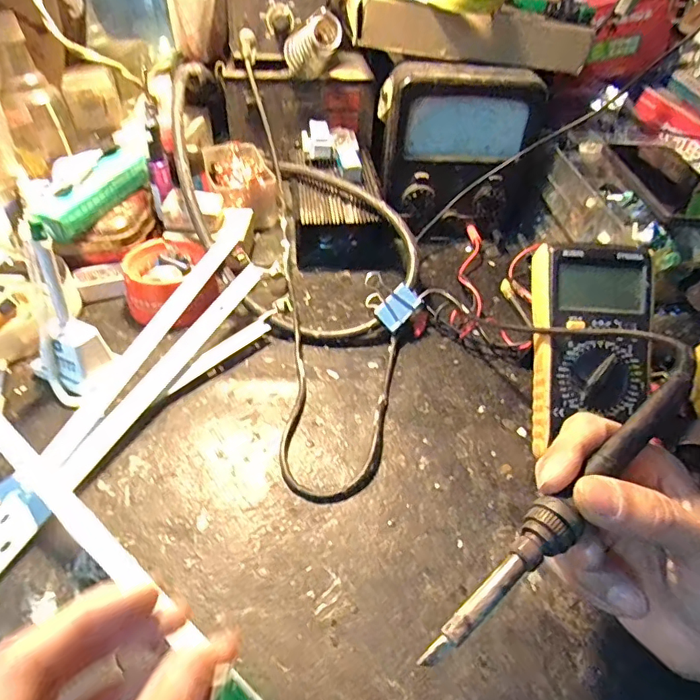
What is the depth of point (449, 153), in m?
0.53
